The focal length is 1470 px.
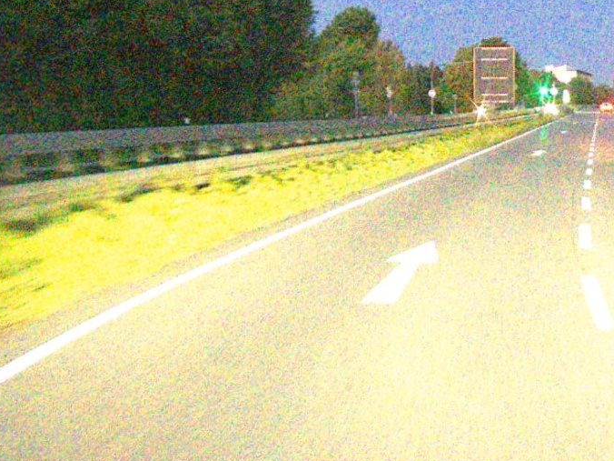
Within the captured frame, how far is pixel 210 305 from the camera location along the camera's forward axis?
37.0 ft

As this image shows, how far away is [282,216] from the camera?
63.2 ft

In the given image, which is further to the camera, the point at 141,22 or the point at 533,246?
the point at 141,22

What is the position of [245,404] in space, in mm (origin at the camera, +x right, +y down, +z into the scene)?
(-300, 840, 7693)

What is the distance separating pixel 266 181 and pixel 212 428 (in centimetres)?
1440

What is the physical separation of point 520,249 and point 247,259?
309 cm

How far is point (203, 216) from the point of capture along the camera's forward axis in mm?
15903

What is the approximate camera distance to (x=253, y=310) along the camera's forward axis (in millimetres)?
11126

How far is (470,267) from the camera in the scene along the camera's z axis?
13905mm

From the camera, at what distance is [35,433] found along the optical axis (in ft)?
23.0

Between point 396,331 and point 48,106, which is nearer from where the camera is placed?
point 396,331

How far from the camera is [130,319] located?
34.7 ft

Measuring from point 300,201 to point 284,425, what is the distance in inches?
542

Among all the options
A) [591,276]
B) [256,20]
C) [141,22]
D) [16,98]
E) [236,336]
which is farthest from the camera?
[256,20]

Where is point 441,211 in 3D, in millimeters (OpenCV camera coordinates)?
(1906, -249, 20819)

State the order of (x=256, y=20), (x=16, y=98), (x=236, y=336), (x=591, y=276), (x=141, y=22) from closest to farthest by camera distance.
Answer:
(x=236, y=336)
(x=591, y=276)
(x=16, y=98)
(x=141, y=22)
(x=256, y=20)

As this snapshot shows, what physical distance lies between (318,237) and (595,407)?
9.36 meters

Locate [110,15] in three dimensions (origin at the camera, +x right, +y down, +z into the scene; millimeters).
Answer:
(-7652, -8026, 58676)

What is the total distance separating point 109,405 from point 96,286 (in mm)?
4521

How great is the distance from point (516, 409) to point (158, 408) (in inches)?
70.8

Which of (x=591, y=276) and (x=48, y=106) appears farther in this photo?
(x=48, y=106)

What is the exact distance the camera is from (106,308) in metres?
11.1

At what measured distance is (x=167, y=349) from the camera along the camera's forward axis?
30.7 ft
